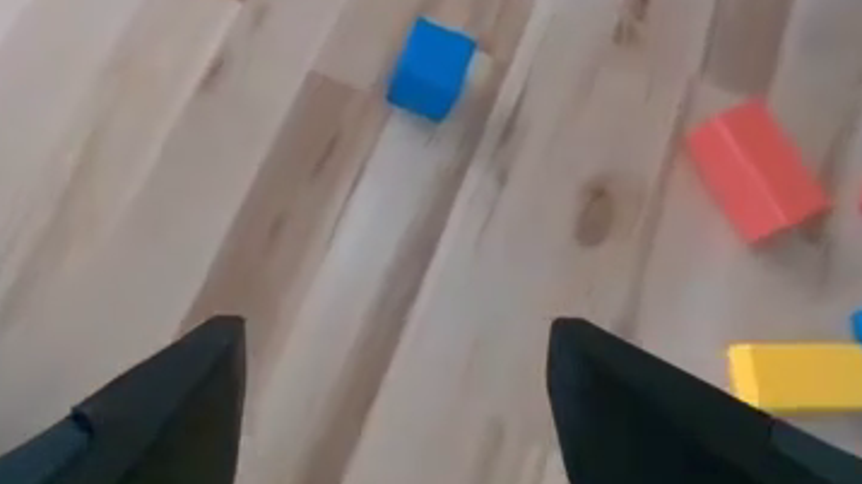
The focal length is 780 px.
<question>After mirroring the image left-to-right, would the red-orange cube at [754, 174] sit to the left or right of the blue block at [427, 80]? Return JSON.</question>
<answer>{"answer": "left"}</answer>
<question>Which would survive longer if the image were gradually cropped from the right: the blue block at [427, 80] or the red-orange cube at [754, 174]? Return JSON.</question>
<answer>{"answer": "the blue block"}</answer>
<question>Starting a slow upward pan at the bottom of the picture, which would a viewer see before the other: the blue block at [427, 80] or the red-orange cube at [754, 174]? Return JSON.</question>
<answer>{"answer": "the red-orange cube"}</answer>
